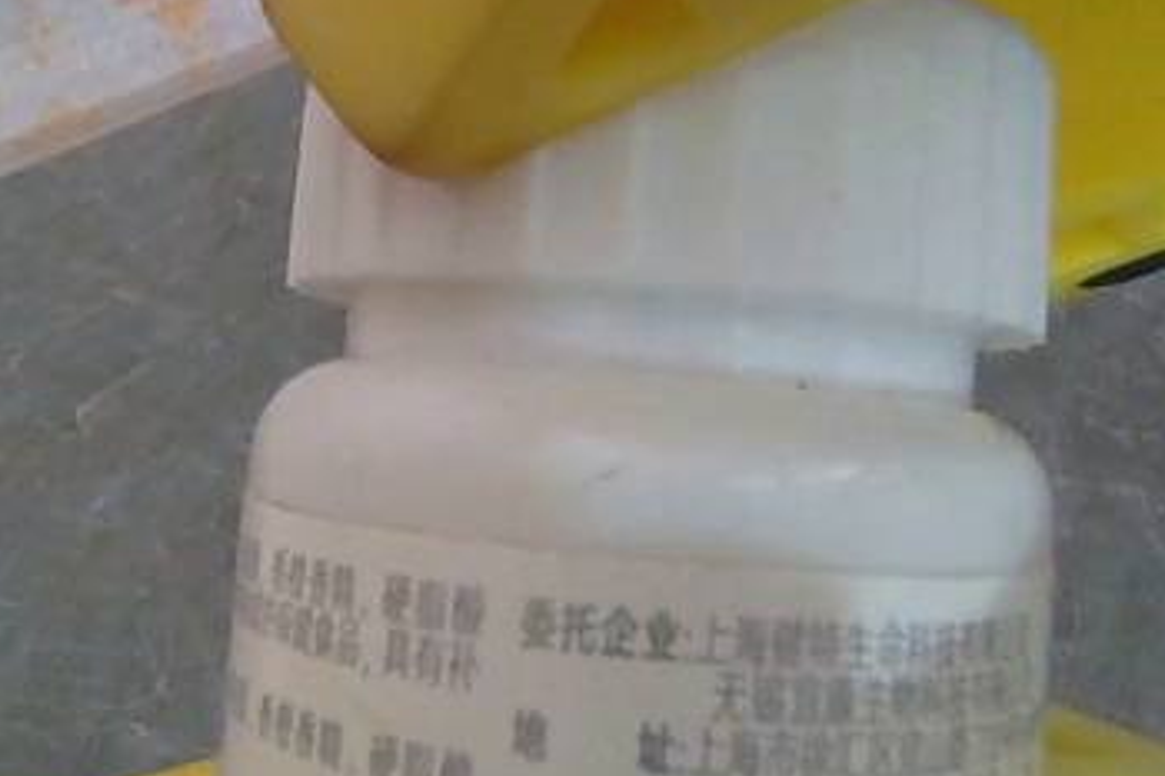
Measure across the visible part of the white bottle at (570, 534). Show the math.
True size ≈ 3.7 cm
Edges: (244, 534), (1046, 534)
Size in pixels = 1046 - 244 = 802 px
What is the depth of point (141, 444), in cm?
40.7
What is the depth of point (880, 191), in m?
0.055
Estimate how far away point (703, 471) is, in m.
0.052
